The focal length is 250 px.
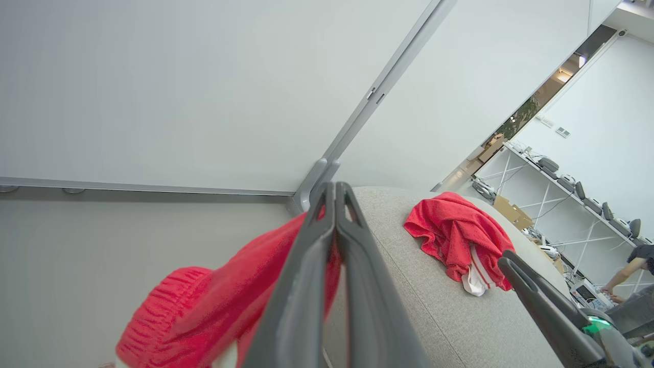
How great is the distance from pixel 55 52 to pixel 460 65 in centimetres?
96.3

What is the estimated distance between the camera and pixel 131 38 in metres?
0.359

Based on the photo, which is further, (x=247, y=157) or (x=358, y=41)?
(x=247, y=157)

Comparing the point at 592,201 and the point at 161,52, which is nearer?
the point at 161,52

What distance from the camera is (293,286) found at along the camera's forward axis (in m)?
0.063

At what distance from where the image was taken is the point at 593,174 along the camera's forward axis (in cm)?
276.1

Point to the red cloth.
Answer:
(214, 312)

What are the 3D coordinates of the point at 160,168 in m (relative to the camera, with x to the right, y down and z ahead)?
(-0.366, -0.015, 0.538)

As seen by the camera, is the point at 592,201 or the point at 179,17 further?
the point at 592,201

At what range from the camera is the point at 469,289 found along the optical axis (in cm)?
41.0

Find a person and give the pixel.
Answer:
(634,265)

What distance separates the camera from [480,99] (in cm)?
103.0

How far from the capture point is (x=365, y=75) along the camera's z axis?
2.117 feet

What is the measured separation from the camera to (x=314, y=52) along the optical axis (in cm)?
52.9

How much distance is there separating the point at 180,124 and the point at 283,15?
0.290 meters

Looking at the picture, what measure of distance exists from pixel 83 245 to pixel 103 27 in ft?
1.305

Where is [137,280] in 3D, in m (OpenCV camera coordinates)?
(-0.370, 0.204, 0.470)

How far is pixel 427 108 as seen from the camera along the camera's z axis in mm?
888

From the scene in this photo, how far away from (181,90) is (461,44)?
2.501ft
